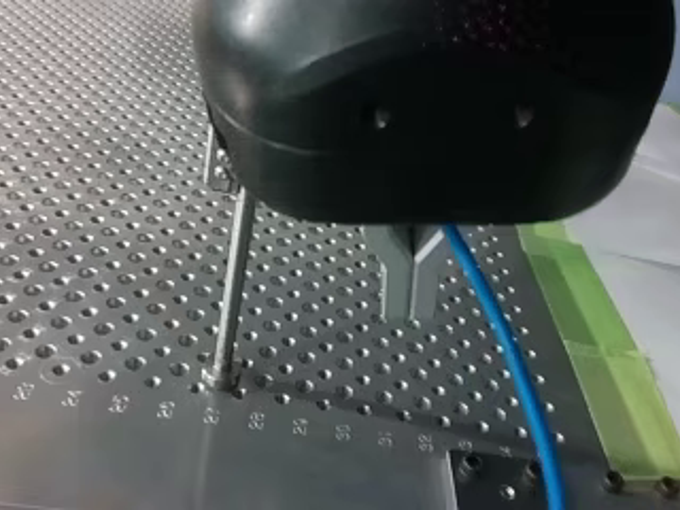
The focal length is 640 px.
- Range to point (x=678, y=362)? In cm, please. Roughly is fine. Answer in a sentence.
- Along the camera's viewing axis, point (x=678, y=362) is 39 cm out.
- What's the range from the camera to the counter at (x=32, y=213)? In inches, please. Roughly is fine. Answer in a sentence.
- Looking through the camera, the counter at (x=32, y=213) is about 15 in away.
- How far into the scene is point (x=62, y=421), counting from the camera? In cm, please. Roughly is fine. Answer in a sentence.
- Measured from the camera, point (x=62, y=421) is 27 cm away.
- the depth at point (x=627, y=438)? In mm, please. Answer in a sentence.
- From the viewpoint of this photo, point (x=627, y=438) is 329 mm away.
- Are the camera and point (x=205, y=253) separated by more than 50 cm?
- No
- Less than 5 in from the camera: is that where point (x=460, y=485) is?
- No
